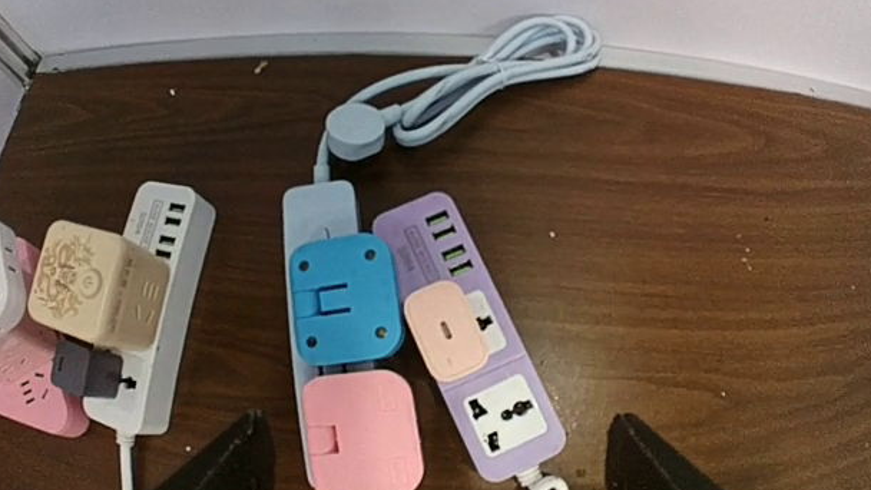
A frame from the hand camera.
Pushing the peach plug at (450,330) over toward the light blue strip at (318,219): left or right, camera view?
left
If this photo were printed on thin paper and held up to a light, would the white strip at (182,320) look to the right or left of the purple strip at (493,410) when seen from the front?
left
For an arm entering from the left edge of the camera's view, which of the blue plug at (344,300) or the white strip at (182,320) is first in line?
the white strip
From the camera's view, is the claim 'the tan cube adapter at (98,287) is not right of the pink plug at (363,434)' mistaken?
no
